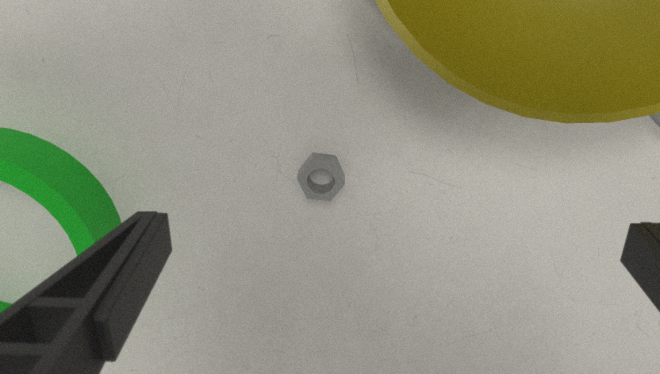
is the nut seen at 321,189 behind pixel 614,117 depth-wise yes
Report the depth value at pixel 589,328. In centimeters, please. ~25.5cm
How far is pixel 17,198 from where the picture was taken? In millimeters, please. ~236mm
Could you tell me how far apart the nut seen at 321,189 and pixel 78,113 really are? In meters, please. ~0.097m
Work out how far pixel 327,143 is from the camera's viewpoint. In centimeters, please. ~22.2cm
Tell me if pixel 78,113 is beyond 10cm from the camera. yes
